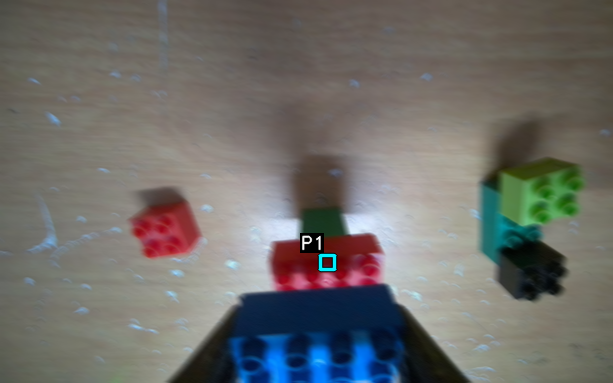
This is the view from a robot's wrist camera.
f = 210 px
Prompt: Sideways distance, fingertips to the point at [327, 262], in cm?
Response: 0.7 centimetres to the right

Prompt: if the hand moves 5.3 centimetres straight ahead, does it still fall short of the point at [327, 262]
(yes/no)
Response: No

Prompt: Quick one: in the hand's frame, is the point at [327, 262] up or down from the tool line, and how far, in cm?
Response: 0.6 centimetres up

